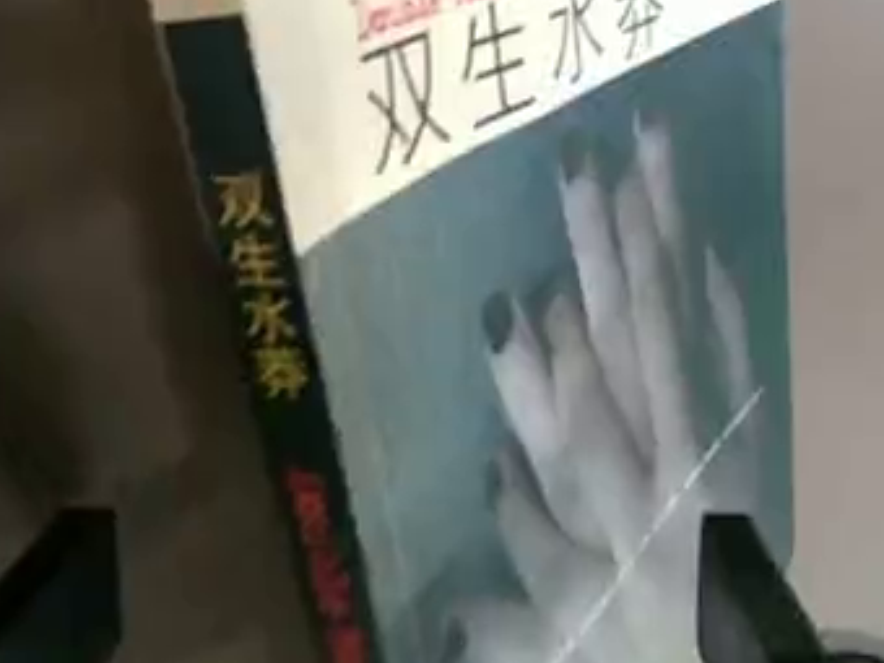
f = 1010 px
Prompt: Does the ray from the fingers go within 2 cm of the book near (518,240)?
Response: No

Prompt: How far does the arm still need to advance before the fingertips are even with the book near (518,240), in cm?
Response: Still 0.7 cm.

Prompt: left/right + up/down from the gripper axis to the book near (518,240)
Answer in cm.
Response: Go 1.6 cm to the right and 4.4 cm up.

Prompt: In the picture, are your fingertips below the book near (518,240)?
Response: Yes.

